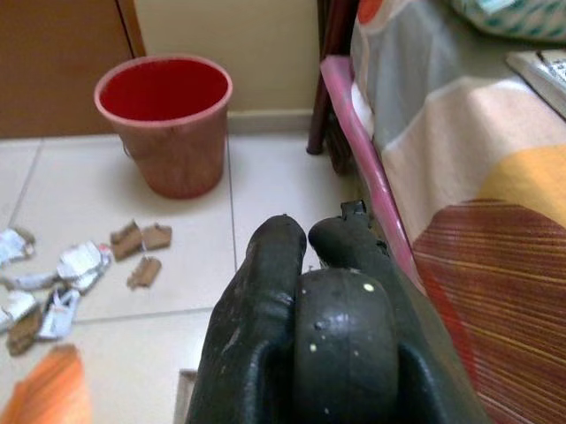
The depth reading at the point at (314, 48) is 0.952 metres.
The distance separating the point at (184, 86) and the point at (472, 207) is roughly 0.773 metres.
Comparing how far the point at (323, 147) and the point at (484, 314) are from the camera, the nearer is the point at (484, 314).
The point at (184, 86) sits 0.936 metres from the camera.
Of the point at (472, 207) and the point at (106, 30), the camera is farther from the point at (106, 30).
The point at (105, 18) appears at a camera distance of 0.853 metres.
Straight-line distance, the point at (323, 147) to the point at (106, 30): 0.637 metres.
